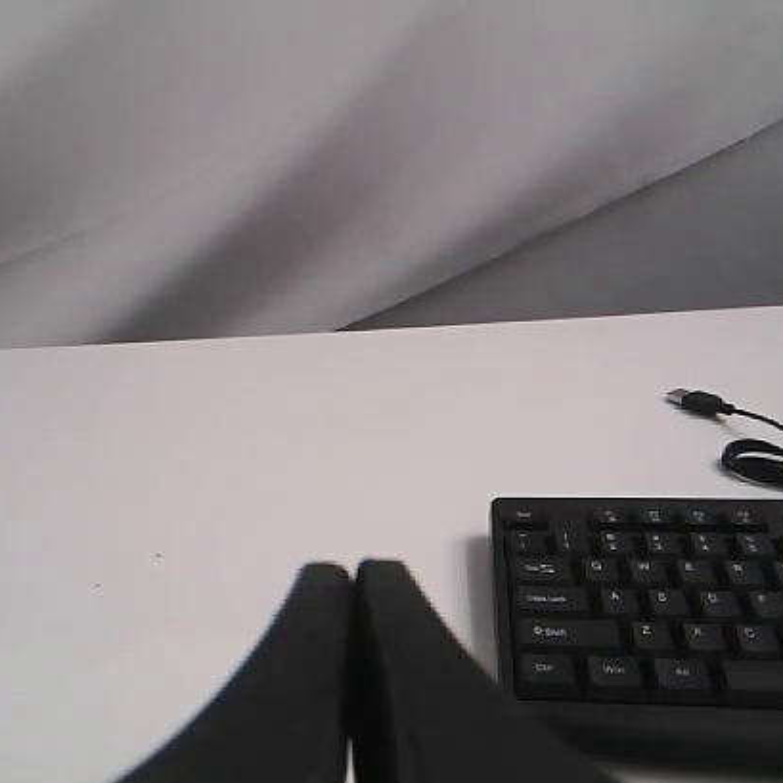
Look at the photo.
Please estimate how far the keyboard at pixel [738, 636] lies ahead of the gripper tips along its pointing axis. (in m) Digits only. 0.202
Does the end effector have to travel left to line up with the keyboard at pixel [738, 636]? No.
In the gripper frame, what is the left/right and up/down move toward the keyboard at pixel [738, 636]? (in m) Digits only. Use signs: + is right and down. 0.145, 0.129
